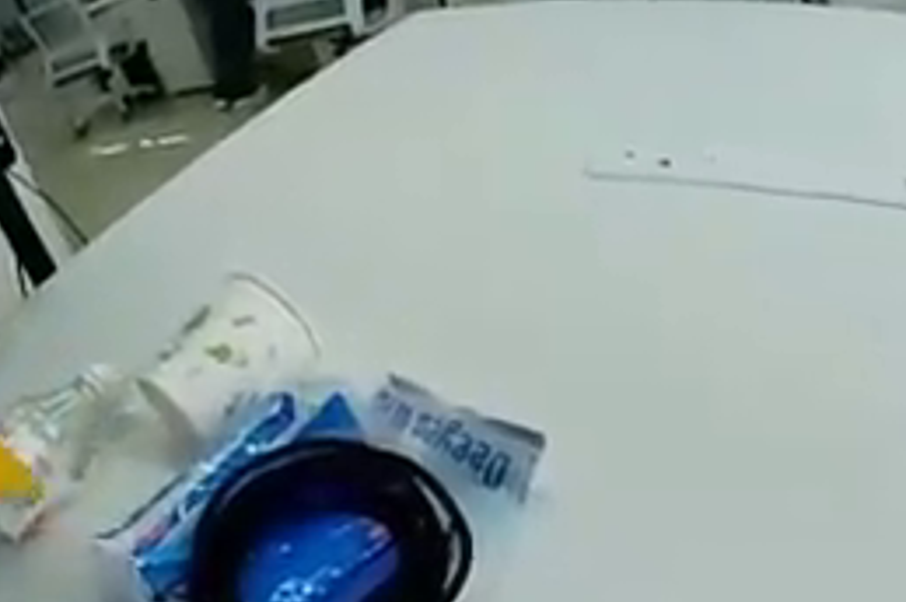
From one end to the other, the paper cup seen at <246, 348> is roughly 3.5 in.
